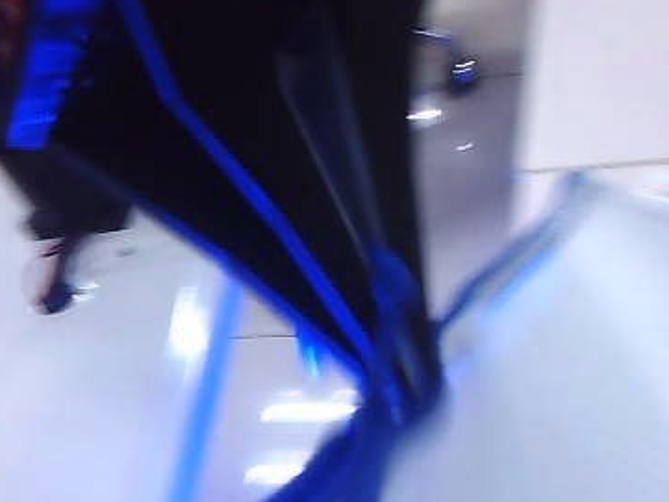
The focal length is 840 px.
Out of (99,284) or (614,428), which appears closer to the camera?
(614,428)

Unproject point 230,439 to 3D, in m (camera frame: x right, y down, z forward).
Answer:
(-0.041, 0.075, 0.342)

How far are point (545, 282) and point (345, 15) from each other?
0.219m

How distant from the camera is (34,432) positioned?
0.370 m

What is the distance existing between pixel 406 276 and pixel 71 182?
0.304 metres

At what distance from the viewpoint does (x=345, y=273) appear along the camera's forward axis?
0.141 meters

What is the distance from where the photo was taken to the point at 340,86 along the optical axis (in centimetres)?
14.6

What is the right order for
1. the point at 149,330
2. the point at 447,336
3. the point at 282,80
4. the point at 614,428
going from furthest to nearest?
the point at 149,330
the point at 447,336
the point at 614,428
the point at 282,80

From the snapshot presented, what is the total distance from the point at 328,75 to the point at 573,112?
28.5cm

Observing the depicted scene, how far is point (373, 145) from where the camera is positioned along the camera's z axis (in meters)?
0.146

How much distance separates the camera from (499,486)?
0.290 m

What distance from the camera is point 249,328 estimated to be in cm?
37.6

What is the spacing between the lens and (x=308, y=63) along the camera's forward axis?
146mm

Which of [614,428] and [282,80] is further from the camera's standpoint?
[614,428]

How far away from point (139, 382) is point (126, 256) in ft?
0.258

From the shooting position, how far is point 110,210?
43.1 cm

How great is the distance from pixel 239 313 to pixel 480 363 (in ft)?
0.382

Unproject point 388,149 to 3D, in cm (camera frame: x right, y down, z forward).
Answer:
(0.9, -1.8, 14.7)

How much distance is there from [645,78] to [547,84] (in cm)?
4.8

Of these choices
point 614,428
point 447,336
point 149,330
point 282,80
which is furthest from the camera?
point 149,330

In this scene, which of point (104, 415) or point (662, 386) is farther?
point (104, 415)

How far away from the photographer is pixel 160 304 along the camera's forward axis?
40.0 centimetres

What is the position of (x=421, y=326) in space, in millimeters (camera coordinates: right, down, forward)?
(15, 13, 146)
